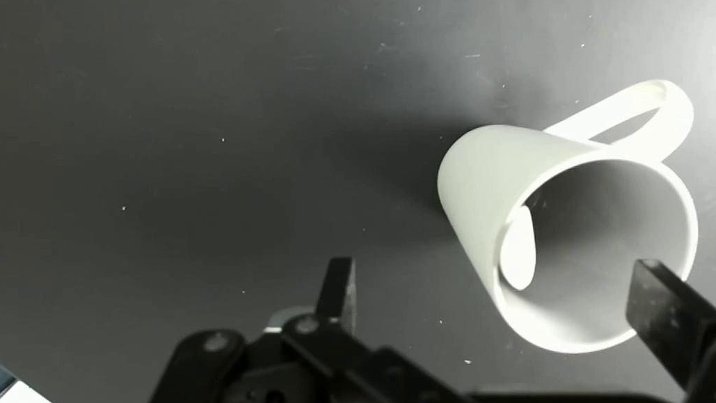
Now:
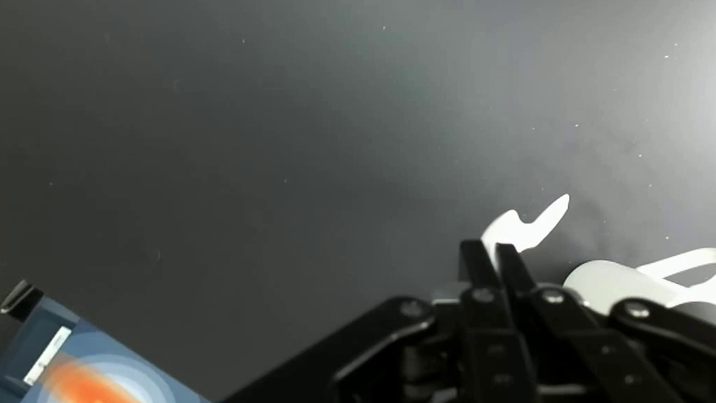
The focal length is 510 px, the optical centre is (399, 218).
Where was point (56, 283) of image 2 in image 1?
out of view
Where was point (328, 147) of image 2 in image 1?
out of view
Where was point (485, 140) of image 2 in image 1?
out of view
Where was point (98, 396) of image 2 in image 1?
out of view
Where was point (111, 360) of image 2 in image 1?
out of view
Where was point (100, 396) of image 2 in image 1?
out of view
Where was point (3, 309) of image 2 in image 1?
out of view
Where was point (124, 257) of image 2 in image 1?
out of view
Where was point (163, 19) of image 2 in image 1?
out of view
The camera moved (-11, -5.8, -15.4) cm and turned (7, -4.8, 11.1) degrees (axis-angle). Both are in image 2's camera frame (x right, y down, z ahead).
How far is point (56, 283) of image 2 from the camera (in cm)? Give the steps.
In image 1: out of view, so can't triangulate
Depth ≈ 41.6 cm
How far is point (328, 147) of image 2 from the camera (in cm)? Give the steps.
In image 1: out of view, so can't triangulate
Depth ≈ 42.1 cm
